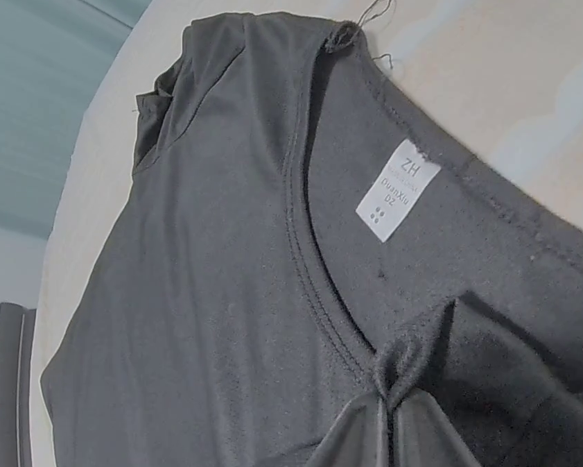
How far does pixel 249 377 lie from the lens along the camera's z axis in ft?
0.498

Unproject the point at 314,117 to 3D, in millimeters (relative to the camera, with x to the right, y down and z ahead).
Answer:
(10, -54, 164)

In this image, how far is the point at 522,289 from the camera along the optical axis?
0.261 ft

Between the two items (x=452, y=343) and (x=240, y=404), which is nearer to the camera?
(x=452, y=343)

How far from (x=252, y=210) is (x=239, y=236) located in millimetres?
15

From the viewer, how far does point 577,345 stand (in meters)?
0.065

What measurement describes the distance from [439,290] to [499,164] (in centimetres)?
4.3

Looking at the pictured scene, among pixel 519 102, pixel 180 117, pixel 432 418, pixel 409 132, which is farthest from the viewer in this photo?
pixel 180 117

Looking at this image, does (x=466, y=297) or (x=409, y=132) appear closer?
(x=466, y=297)

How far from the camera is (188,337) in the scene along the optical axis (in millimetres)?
199

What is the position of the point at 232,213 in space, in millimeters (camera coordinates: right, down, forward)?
(-32, -10, 195)

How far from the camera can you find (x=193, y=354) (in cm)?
19.2

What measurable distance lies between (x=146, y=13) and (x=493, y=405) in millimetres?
1286

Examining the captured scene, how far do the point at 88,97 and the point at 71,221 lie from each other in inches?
47.58

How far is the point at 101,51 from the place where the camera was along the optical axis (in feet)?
4.768

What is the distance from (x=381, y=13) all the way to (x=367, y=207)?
102 mm

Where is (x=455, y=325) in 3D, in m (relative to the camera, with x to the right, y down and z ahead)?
(0.042, 0.025, 0.085)

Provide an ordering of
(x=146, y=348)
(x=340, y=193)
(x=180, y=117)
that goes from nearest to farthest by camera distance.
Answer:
1. (x=340, y=193)
2. (x=146, y=348)
3. (x=180, y=117)

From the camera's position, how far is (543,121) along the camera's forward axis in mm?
85

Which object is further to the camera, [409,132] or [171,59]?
[171,59]

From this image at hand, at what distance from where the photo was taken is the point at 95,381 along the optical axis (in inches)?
12.70

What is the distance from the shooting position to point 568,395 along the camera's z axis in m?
0.060

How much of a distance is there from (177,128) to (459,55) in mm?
253
